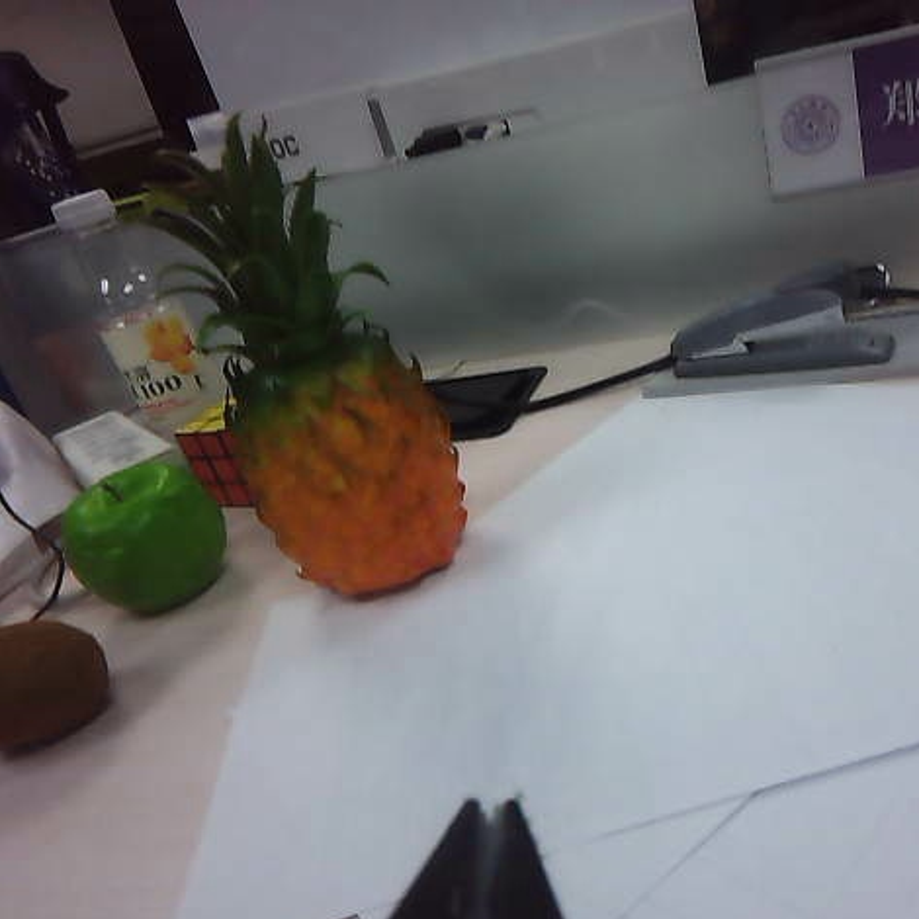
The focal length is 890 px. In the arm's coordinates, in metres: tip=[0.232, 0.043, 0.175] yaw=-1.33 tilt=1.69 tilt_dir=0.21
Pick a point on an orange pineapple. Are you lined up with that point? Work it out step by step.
Orange pineapple: pixel (339, 440)
Going straight down, the gripper lands: below the image
Offset right in the image ~ -0.119 m
Offset up in the image ~ 0.294 m
Image right, in the arm's axes = (cos(yaw), sin(yaw)) = (cos(-1.33), sin(-1.33)) = (0.238, -0.971)
Image up, in the arm's axes = (-sin(yaw), cos(yaw)) = (0.971, 0.238)
Move = offset right * image right + offset up * image up = -0.119 * (0.238, -0.971) + 0.294 * (0.971, 0.238) = (0.257, 0.186) m
Goal = tip + move = (0.232, 0.043) + (0.257, 0.186) = (0.489, 0.229) m
Length of the move = sqrt(0.257**2 + 0.186**2) = 0.317 m
Lined up (within 0.02 m)? 0.317 >= 0.02, so no
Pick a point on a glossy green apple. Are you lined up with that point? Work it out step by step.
Glossy green apple: pixel (147, 530)
Going straight down, the gripper lands: below the image
Offset right in the image ~ -0.248 m
Offset up in the image ~ 0.329 m
Image right, in the arm's axes = (cos(yaw), sin(yaw)) = (cos(-1.33), sin(-1.33)) = (0.238, -0.971)
Image up, in the arm's axes = (-sin(yaw), cos(yaw)) = (0.971, 0.238)
Move = offset right * image right + offset up * image up = -0.248 * (0.238, -0.971) + 0.329 * (0.971, 0.238) = (0.260, 0.319) m
Goal = tip + move = (0.232, 0.043) + (0.260, 0.319) = (0.492, 0.362) m
Length of the move = sqrt(0.260**2 + 0.319**2) = 0.412 m
Lined up (within 0.02 m)? 0.412 >= 0.02, so no
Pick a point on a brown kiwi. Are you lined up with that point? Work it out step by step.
Brown kiwi: pixel (22, 681)
Going straight down, the gripper lands: below the image
Offset right in the image ~ -0.270 m
Offset up in the image ~ 0.237 m
Image right, in the arm's axes = (cos(yaw), sin(yaw)) = (cos(-1.33), sin(-1.33)) = (0.238, -0.971)
Image up, in the arm's axes = (-sin(yaw), cos(yaw)) = (0.971, 0.238)
Move = offset right * image right + offset up * image up = -0.270 * (0.238, -0.971) + 0.237 * (0.971, 0.238) = (0.166, 0.319) m
Goal = tip + move = (0.232, 0.043) + (0.166, 0.319) = (0.398, 0.362) m
Length of the move = sqrt(0.166**2 + 0.319**2) = 0.360 m
Lined up (within 0.02 m)? 0.360 >= 0.02, so no
